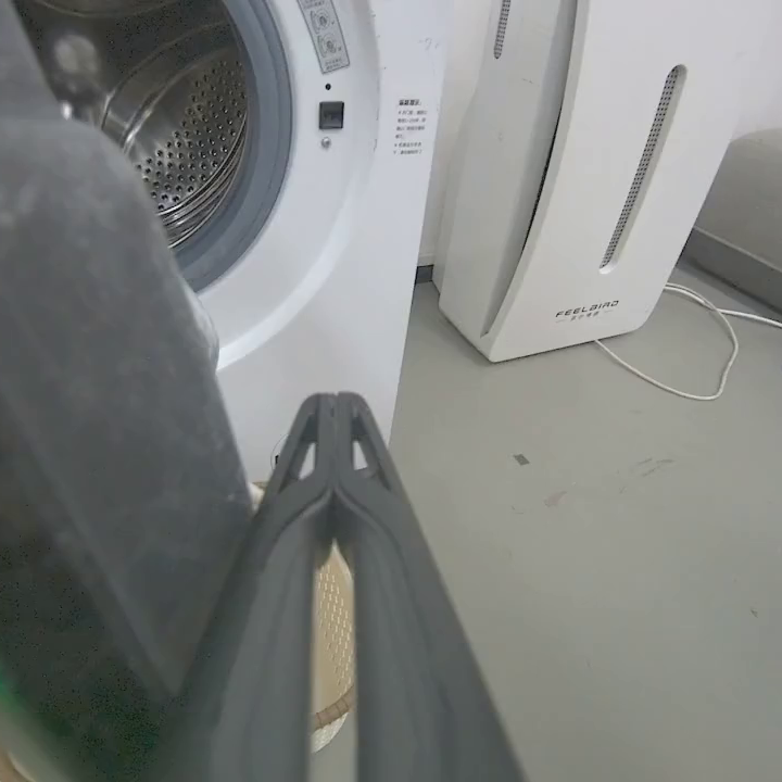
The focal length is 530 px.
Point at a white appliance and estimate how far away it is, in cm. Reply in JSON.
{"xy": [603, 106], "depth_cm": 70.1}
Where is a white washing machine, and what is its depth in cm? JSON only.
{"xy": [260, 99], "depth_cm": 42.0}
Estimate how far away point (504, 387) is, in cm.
93.7
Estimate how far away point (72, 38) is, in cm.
64.2
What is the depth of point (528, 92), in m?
0.733
